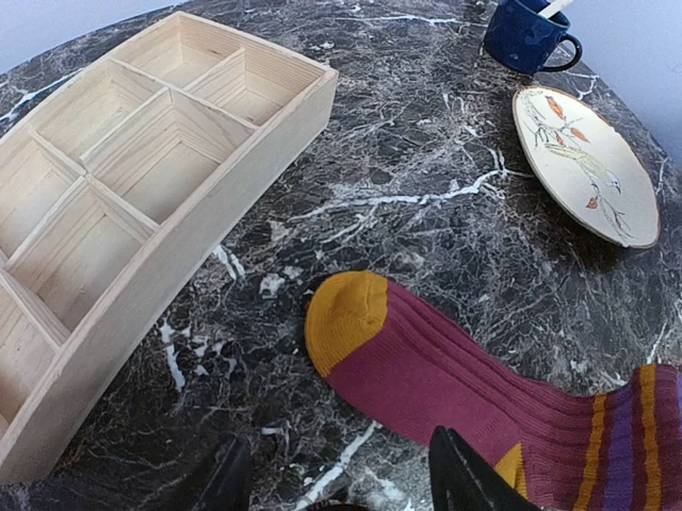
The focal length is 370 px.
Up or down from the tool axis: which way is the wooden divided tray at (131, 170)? Up.
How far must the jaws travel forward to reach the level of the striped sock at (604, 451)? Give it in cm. 3.7 centimeters.
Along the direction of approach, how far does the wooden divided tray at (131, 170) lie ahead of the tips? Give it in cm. 15.3 centimeters.
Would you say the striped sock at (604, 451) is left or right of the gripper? Right.
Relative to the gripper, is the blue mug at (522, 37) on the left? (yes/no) No.
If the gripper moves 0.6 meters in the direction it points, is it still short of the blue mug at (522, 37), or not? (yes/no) No.
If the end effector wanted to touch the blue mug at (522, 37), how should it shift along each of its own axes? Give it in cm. 21.6 centimeters right / 18.1 centimeters up / 33.9 centimeters forward.
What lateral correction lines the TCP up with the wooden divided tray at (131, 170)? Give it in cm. 13.3 centimeters left.
